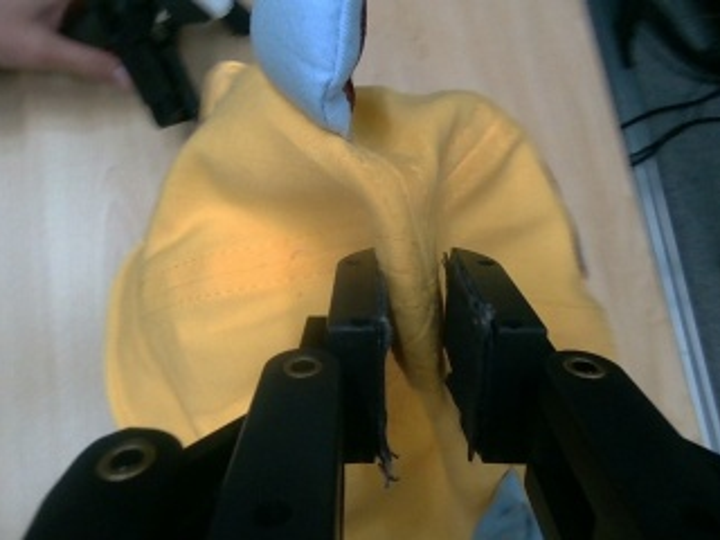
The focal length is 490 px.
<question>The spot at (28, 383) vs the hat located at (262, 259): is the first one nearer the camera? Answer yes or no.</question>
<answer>No.</answer>
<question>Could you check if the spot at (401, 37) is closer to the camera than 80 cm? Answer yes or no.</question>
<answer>Yes.</answer>
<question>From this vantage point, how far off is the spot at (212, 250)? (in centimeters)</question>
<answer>Its depth is about 13.5 cm.</answer>
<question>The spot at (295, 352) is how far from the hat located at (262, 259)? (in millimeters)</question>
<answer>Looks like 60 mm.</answer>
